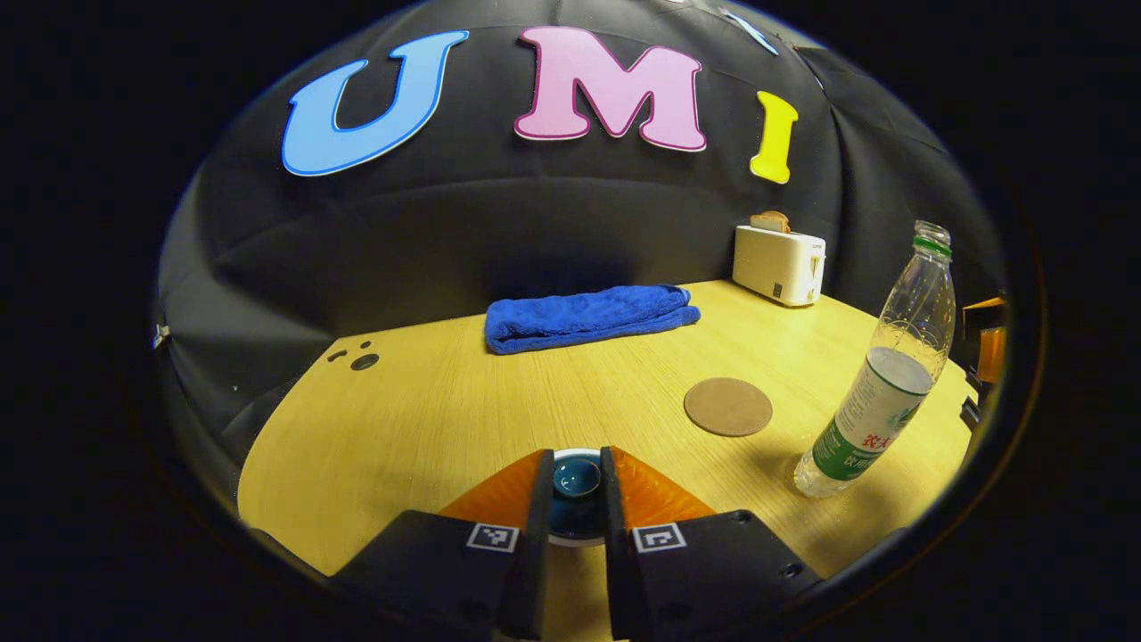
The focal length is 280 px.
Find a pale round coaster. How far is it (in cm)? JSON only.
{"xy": [726, 404], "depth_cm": 24.1}
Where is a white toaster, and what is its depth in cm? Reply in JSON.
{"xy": [778, 257], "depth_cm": 41.8}
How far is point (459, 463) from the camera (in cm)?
20.8
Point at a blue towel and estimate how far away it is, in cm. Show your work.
Pixel: (553, 322)
Endpoints: (485, 329), (688, 305)
Size in pixels = √((688 - 485)² + (329 - 305)²) = 204 px
True size ≈ 32.6 cm
Distance from the camera = focal length × true size / size in pixels = 280 × 32.6 / 204 = 44.7 cm
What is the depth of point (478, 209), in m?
0.392
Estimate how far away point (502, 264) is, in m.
0.466
